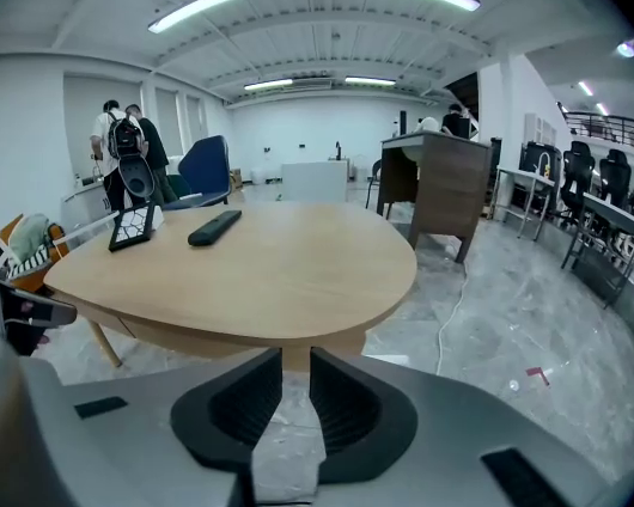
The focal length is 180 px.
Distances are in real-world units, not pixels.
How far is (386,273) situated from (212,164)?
1.267m

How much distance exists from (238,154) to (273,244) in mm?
6020

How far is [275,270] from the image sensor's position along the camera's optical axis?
8.59 inches

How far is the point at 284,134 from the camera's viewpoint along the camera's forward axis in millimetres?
4619

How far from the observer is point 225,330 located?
0.447ft

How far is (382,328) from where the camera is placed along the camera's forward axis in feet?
2.184

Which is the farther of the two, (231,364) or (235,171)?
(235,171)

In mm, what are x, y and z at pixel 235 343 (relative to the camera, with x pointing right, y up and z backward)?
(-70, -79, -136)

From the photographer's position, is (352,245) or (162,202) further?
(162,202)

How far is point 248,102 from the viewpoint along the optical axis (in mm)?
4005

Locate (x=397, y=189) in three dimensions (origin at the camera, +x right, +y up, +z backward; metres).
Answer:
(0.730, 0.572, -1.523)

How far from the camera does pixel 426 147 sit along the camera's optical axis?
2.577 feet

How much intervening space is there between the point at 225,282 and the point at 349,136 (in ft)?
18.275

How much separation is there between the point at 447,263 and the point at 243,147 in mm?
5866

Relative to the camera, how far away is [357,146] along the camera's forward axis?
183.44 inches

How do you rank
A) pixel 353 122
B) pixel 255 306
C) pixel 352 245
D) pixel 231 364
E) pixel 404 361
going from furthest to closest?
pixel 353 122 > pixel 404 361 > pixel 352 245 > pixel 255 306 > pixel 231 364

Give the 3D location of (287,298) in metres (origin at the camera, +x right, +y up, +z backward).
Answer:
(-0.029, -0.045, -0.175)

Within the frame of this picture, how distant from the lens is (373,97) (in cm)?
398.3

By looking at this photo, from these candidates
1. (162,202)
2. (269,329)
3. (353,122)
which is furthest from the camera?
(353,122)

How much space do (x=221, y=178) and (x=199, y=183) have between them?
19.5 centimetres

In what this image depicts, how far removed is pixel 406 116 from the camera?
3.284 feet

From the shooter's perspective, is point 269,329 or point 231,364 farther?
point 269,329

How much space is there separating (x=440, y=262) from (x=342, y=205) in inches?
38.64
